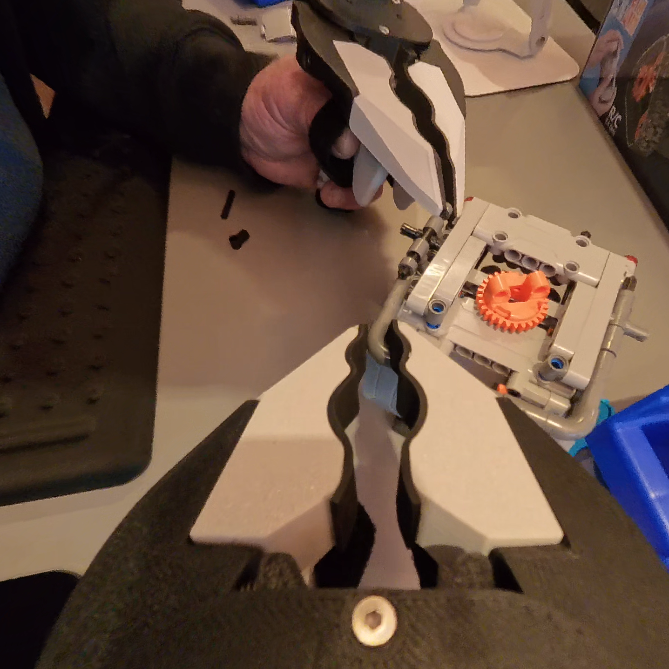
> How far does the camera sit from the grey bent tube at (380, 331) in inches? Roughly is fine. Don't use digits.
Six inches.
> Determine whether the black mat at (52, 327) is positioned farther from the camera than the orange gear at (510, 294).
Yes.
> Checking: how far is the white stand at (503, 36) from my camera right now in inches? Roughly is fine. Don't use digits.
Eighteen inches.
